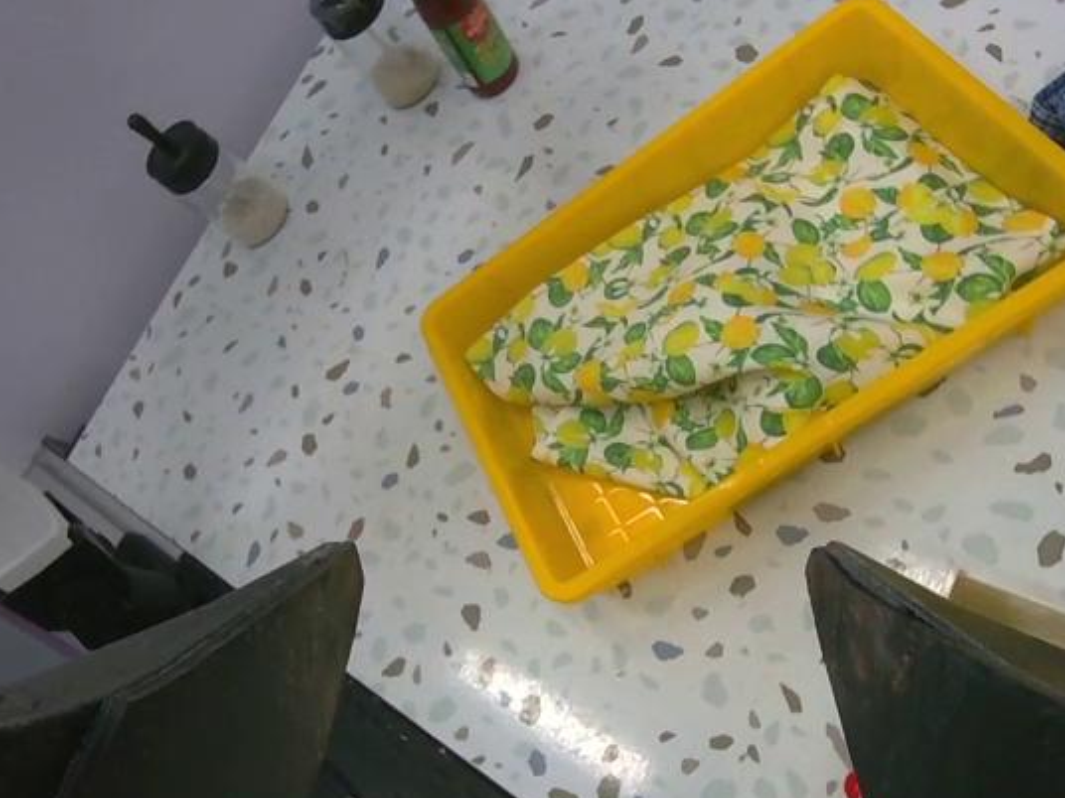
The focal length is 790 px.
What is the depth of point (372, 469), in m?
0.612
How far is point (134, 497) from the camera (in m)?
0.715
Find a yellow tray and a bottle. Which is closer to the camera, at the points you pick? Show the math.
Yellow tray: at (587, 532), depth ≈ 51.8 cm
Bottle: at (450, 4), depth ≈ 61.2 cm
Depths: 51.8 < 61.2
Closer to the camera: yellow tray
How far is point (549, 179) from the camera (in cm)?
63.8
